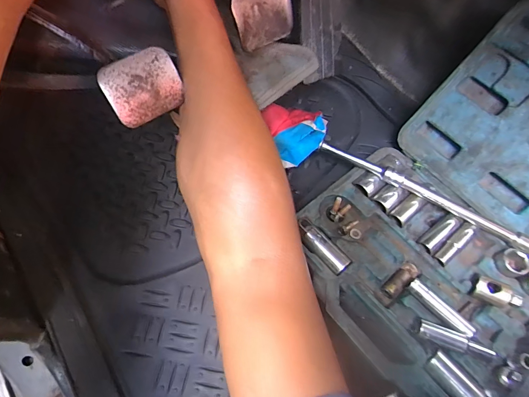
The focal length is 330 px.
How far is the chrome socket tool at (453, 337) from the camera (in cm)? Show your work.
Edge pixels: (418, 327), (498, 357)
True span across the line of sight ≈ 7.3 cm
Span in the image = √((498 − 418)² + (357 − 327)²) = 85 px
Depth = focal length × true span ÷ span in the image = 330 × 7.3 ÷ 85 = 28.3 cm
